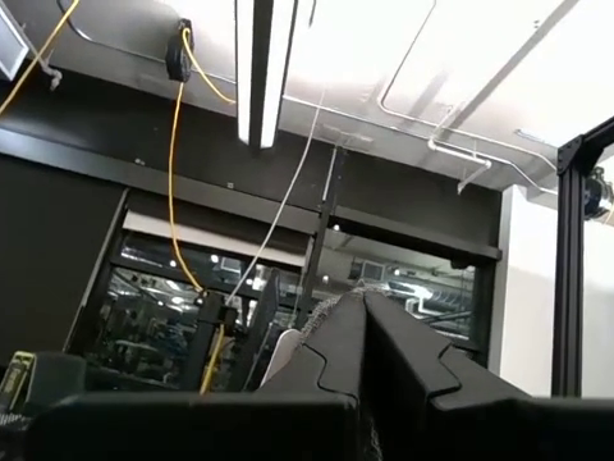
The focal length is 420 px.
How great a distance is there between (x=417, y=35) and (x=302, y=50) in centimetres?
70.4

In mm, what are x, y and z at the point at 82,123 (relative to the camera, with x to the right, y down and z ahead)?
(-1815, -864, 3371)

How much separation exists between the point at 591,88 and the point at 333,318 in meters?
2.692

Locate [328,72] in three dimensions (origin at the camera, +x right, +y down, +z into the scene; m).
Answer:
(0.133, -0.994, 2.609)

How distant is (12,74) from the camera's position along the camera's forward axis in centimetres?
306.0

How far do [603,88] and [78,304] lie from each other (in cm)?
362.0

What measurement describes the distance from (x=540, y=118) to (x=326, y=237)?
5.699 feet

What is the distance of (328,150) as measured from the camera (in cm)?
348.3

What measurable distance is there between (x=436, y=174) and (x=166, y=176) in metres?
2.212

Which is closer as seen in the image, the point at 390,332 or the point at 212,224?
the point at 390,332

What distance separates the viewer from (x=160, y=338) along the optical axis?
3202 millimetres

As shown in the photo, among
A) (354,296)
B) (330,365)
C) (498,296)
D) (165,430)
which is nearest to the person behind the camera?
(165,430)

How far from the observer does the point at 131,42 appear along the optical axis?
2947 millimetres

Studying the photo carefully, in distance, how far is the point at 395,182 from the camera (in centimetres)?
340.2

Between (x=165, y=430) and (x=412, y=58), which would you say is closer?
(x=165, y=430)

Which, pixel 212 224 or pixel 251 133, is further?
pixel 212 224

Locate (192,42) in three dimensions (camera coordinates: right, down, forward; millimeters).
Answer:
(-760, -1245, 2763)

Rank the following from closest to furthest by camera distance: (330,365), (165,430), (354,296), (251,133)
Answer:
(165,430), (330,365), (354,296), (251,133)

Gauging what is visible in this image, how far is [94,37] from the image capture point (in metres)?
3.000

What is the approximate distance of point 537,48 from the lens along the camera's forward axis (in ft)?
6.654

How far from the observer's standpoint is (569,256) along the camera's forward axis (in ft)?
2.259

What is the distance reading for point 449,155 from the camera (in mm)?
3079

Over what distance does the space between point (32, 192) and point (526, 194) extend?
3842 mm
